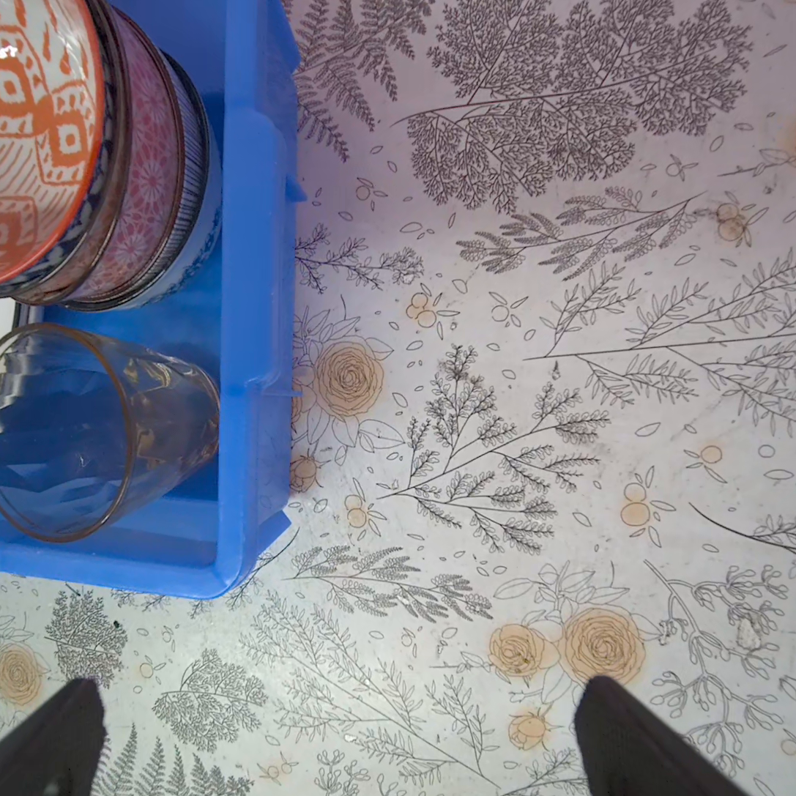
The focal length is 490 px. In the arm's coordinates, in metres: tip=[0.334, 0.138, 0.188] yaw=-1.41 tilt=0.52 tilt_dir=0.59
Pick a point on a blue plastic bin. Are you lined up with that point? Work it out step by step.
Blue plastic bin: pixel (246, 304)
Spot straight below the gripper: (410, 528)
Offset right in the image ≈ -0.051 m
Offset up in the image ≈ 0.092 m
Image right, in the arm's axes = (cos(yaw), sin(yaw)) = (cos(-1.41), sin(-1.41)) = (0.160, -0.987)
Image up, in the arm's axes = (-sin(yaw), cos(yaw)) = (0.987, 0.160)
Move = offset right × image right + offset up × image up = -0.051 × (0.160, -0.987) + 0.092 × (0.987, 0.160) = (0.083, 0.065) m
Goal = tip + move = (0.334, 0.138) + (0.083, 0.065) = (0.417, 0.203) m
Length of the move = √(0.083² + 0.065²) = 0.105 m
Lined up (within 0.02 m)? 0.105 ≥ 0.02, so no
